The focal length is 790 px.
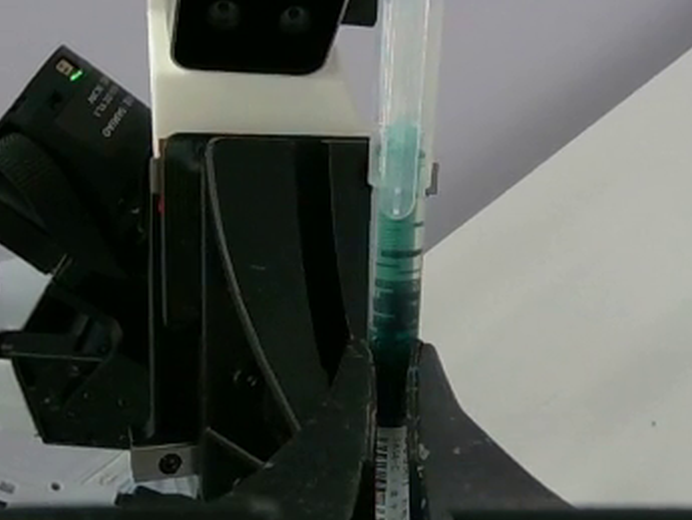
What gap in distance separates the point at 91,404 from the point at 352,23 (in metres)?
0.18

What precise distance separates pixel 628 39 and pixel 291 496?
84.2cm

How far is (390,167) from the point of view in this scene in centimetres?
12.3

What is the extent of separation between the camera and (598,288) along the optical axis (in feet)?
2.00

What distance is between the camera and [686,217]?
613 mm

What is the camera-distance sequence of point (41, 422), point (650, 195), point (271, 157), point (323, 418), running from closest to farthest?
point (323, 418) < point (271, 157) < point (41, 422) < point (650, 195)

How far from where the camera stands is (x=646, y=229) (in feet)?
2.06

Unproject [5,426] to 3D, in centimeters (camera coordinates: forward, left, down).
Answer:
(33.3, 14.0, 6.9)

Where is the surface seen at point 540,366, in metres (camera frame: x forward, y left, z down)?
(0.587, -0.148, 0.081)

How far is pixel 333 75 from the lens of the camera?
0.22 meters

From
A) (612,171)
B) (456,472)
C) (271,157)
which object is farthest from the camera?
(612,171)

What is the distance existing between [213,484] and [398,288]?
10.1 cm

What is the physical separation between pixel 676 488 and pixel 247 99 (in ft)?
1.25

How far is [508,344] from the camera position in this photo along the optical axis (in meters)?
0.62

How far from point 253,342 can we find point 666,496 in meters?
0.37

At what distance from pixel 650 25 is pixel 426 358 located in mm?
803

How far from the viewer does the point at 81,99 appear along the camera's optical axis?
26.1 centimetres

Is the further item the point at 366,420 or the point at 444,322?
the point at 444,322

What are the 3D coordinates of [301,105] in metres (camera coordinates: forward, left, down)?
(0.219, 0.012, -0.043)

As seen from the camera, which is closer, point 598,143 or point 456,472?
point 456,472

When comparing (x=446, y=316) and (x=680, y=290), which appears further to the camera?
(x=446, y=316)

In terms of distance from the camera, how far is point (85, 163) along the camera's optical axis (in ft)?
0.85

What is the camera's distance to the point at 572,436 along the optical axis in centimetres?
52.7
